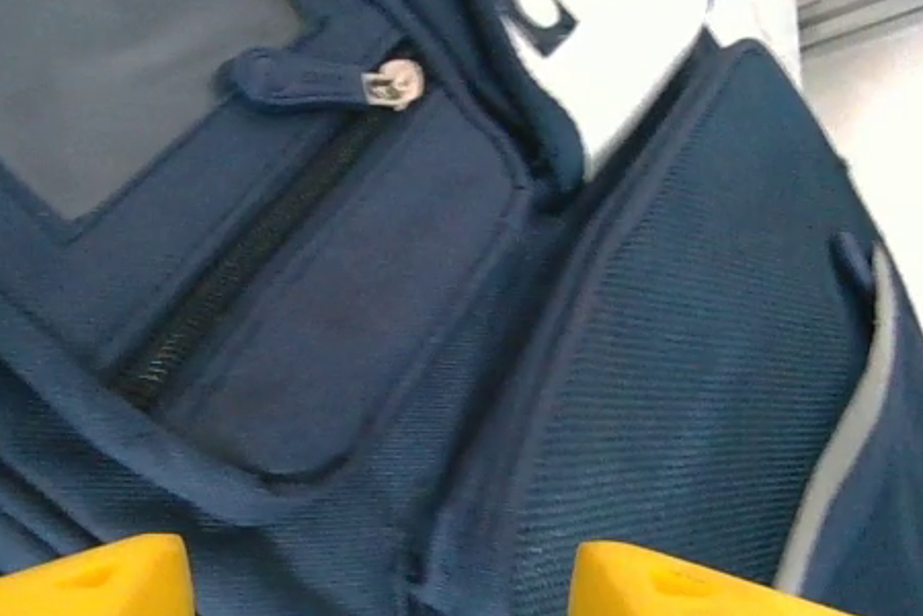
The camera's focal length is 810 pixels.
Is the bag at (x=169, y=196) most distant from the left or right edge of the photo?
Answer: Right
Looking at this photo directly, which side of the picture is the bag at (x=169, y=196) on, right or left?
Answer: Left
